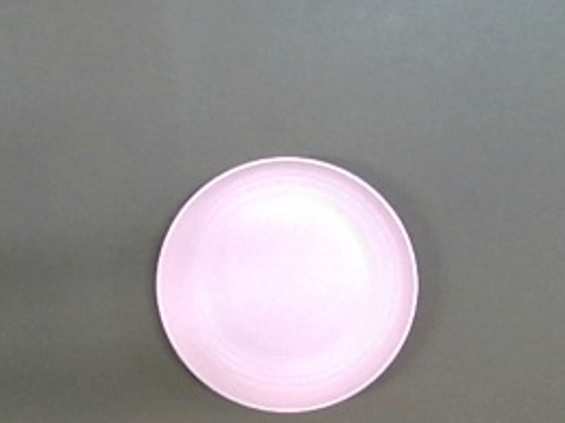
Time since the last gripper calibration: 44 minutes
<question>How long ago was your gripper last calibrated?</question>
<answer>44 minutes ago</answer>
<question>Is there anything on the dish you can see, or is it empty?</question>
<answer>It is empty.</answer>
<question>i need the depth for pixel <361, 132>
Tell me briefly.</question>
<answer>63.8 cm from the camera.</answer>
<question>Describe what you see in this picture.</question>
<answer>A round, pale pink plate lies on a plain grey surface.</answer>
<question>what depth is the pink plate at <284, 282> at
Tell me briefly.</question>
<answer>Around 64.5 cm.</answer>
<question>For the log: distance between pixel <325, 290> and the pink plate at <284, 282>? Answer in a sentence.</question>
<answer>They're about 3.2 cm apart.</answer>
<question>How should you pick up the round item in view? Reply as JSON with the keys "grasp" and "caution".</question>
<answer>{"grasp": "pinch the rim from one side", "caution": "grip gently and keep it level while lifting"}</answer>
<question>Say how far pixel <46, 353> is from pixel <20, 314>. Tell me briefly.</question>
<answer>About 3.7 cm, straight-line.</answer>
